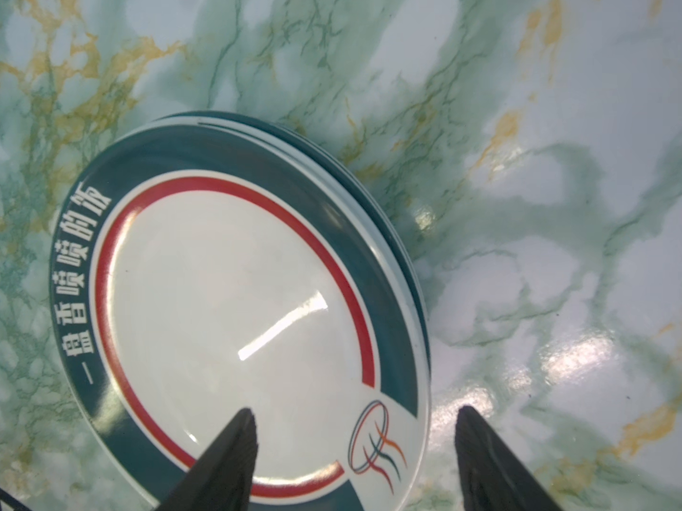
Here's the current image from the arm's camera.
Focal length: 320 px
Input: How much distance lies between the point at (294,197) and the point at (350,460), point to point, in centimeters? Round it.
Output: 10
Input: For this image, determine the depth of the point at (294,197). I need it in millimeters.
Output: 112
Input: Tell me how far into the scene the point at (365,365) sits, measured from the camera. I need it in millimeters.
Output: 124
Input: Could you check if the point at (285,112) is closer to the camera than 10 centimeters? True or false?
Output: false
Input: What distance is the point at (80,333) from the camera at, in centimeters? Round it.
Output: 17
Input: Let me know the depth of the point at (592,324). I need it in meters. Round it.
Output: 0.12
